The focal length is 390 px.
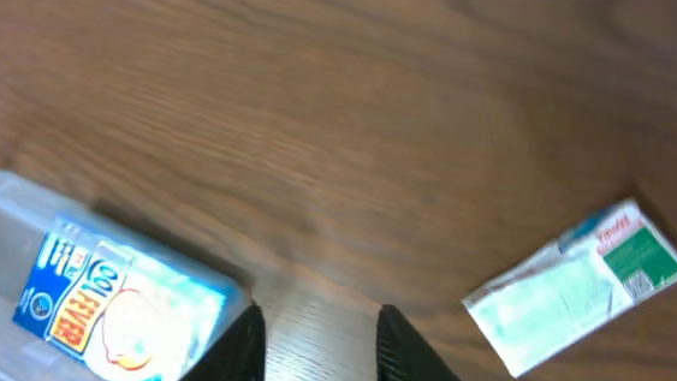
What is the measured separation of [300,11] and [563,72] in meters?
0.211

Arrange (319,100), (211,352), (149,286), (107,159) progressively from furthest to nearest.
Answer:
1. (107,159)
2. (319,100)
3. (149,286)
4. (211,352)

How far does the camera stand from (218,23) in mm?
346

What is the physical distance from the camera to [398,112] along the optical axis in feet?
1.007

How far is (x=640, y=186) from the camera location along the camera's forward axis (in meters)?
0.271

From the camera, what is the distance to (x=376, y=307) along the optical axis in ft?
0.961

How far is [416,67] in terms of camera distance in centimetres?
30.8

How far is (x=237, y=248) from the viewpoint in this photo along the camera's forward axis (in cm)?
31.8

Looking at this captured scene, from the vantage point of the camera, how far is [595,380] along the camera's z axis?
10.32 inches

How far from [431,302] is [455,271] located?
2.9 centimetres

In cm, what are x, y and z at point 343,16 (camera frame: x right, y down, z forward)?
(0.4, -14.5, 32.4)

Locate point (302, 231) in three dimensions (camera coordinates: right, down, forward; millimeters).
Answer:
(-29, 33, 310)

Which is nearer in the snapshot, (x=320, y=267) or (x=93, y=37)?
(x=320, y=267)

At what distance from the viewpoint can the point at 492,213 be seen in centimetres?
28.6

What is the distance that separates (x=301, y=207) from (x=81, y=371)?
24.8 centimetres

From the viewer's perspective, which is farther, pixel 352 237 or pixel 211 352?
pixel 352 237

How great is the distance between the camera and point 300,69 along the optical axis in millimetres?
326

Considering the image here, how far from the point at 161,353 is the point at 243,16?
11.22 inches

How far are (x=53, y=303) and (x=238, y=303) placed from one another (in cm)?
15.5

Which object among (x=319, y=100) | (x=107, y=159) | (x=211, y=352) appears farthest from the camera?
(x=107, y=159)

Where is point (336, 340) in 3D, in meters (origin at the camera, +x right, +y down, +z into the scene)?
(-0.002, 0.114, 0.295)

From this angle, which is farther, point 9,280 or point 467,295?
point 9,280

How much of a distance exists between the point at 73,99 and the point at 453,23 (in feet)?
1.164
